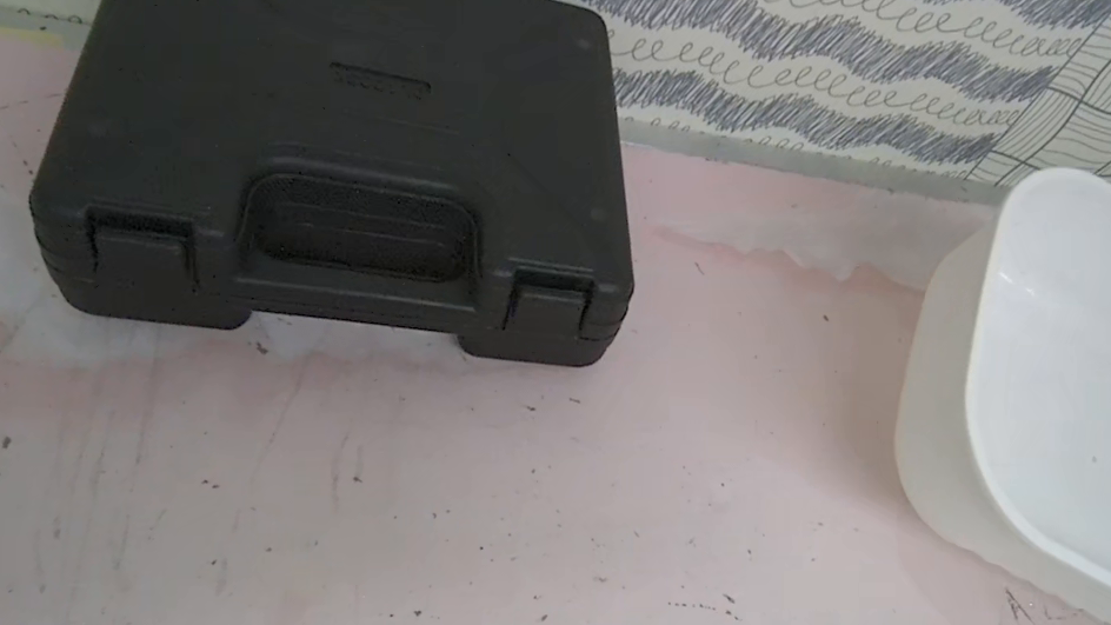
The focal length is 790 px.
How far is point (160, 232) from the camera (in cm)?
29.6
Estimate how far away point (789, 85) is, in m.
0.508
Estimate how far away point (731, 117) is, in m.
0.524
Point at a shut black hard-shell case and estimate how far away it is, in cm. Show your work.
Position in the image: (334, 131)
Endpoints: (66, 92), (628, 234)
Apparent size = √((628 − 66)² + (234 − 92)²) = 580 px
Physical size ≈ 22.6 cm
Depth = focal length × physical size ÷ apparent size = 790 × 22.6 ÷ 580 = 30.8 cm
